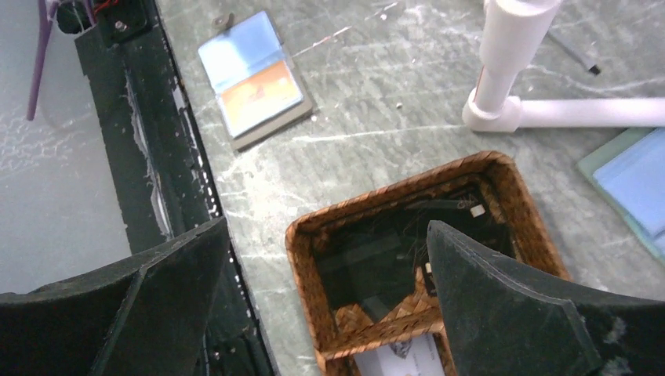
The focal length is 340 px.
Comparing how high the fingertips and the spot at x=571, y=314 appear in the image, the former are higher.
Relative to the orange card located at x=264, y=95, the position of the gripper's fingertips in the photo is lower.
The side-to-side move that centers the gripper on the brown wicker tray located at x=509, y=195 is 14.9 cm right.
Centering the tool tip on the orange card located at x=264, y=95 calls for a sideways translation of 8.0 cm left.
